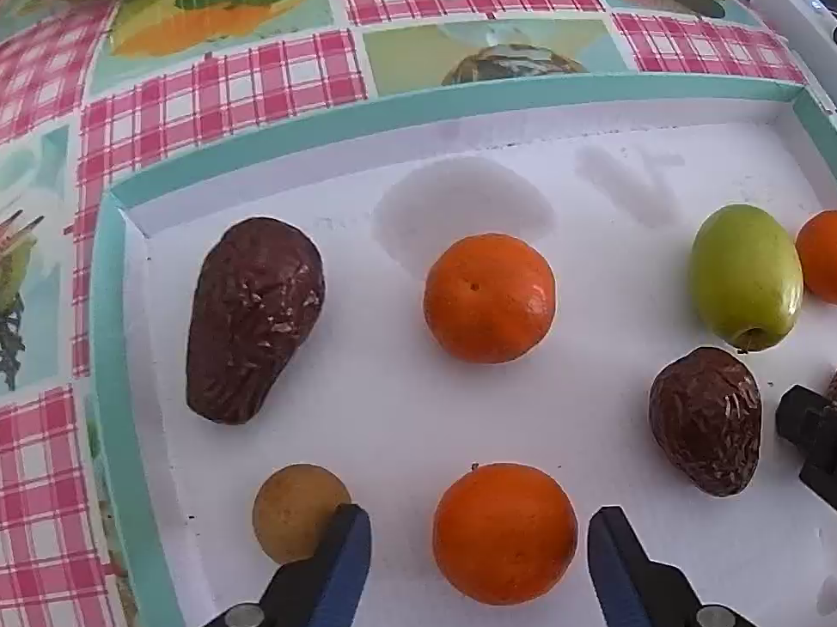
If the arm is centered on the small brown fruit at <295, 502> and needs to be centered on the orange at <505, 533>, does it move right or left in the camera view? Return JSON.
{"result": "right"}
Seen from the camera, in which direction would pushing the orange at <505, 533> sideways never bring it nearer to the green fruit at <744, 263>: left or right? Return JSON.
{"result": "left"}
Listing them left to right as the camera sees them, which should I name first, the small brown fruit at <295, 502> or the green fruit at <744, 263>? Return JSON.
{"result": "the small brown fruit"}
